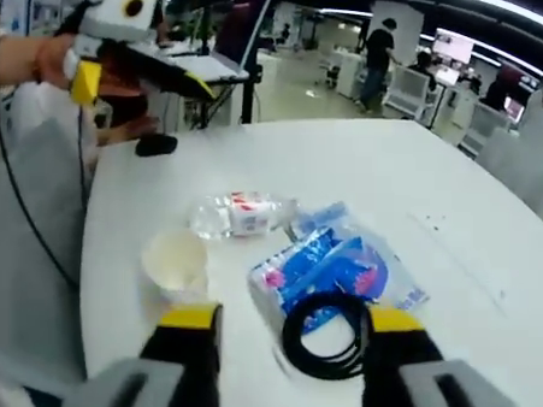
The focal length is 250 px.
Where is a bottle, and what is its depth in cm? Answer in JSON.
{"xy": [238, 213], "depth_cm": 32.7}
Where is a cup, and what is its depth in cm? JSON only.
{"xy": [175, 258], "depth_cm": 23.7}
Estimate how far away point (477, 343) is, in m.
0.244
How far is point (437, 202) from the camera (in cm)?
51.6
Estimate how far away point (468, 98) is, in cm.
393.8
